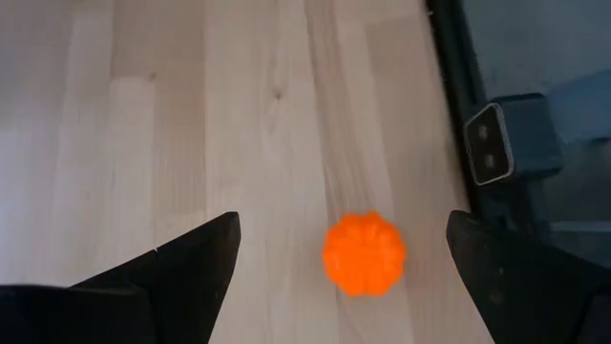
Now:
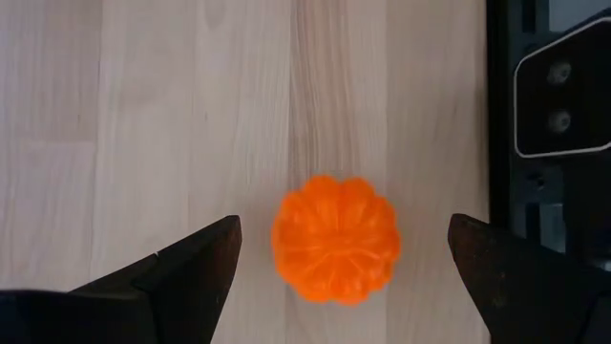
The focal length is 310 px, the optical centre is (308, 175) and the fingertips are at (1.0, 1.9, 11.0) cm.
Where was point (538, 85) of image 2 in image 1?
[476, 140]
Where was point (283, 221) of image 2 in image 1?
[327, 245]
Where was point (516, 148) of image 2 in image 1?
[475, 180]
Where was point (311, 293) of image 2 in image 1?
[350, 288]
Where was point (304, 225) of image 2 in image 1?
[341, 244]
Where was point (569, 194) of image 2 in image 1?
[514, 205]
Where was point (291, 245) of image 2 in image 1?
[334, 258]
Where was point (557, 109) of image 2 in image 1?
[486, 153]
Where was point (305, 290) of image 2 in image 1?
[345, 286]
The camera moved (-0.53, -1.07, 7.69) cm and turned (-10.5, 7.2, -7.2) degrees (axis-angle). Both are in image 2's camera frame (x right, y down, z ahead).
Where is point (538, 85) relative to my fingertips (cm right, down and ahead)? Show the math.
In image 1: (476, 140)
Lens distortion: small
Without the rotation = (476, 140) rotated by (10.5, -7.2, 7.2) degrees = (439, 103)
Disparity in x = 439 − 538 = -99 px
Pixels from centre = 439 − 308 = 131 px
Depth = (focal length × move right − pixels from centre × move ahead) ÷ disparity = (310 × (-0.53) − 131 × 7.69) ÷ (-99) = (-164.3 − 1007.39) ÷ (-99) = -1171.69 ÷ (-99) = 11.8 cm
Right of the camera ≈ 8.9 cm
Down from the camera ≈ -3.5 cm
From the fingertips = (right, down, depth) − fingertips = (8.9, -3.5, 11.8) − (1.0, 1.9, 11.0) = (7.9, -5.4, 0.8) cm
Between the fingers? no
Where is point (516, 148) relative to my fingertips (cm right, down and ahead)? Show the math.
In image 1: (475, 180)
Lens distortion: small
Without the rotation = (475, 180) rotated by (10.5, -7.2, 7.2) degrees = (430, 142)
Disparity in x = 430 − 516 = -86 px
Pixels from centre = 430 − 308 = 122 px
Depth = (focal length × move right − pixels from centre × move ahead) ÷ disparity = (310 × (-0.53) − 122 × 7.69) ÷ (-86) = (-164.3 − 938.18) ÷ (-86) = -1102.48 ÷ (-86) = 12.8 cm
Right of the camera = (x − centre x) × depth ÷ focal length = (516 − 308) × 12.8 ÷ 310 = 8.6 cm
Down from the camera = (y − centre y) × depth ÷ focal length = (148 − 175) × 12.8 ÷ 310 = -1.1 cm
From the fingertips = (right, down, depth) − fingertips = (8.6, -1.1, 12.8) − (1.0, 1.9, 11.0) = (7.6, -3.0, 1.8) cm
Between the fingers? no
